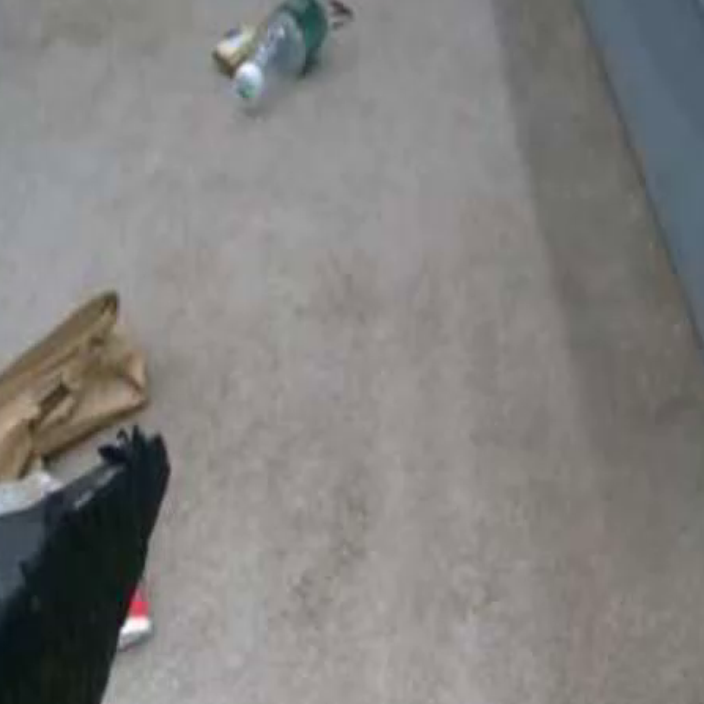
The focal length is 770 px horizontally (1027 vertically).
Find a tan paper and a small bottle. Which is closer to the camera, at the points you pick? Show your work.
Tan paper: pixel (81, 378), depth: about 57.9 cm
Small bottle: pixel (295, 32), depth: about 91.2 cm
Depths: 57.9 < 91.2
Closer: tan paper
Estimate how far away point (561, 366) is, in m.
0.635
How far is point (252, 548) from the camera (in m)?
0.526
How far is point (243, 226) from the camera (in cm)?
75.7
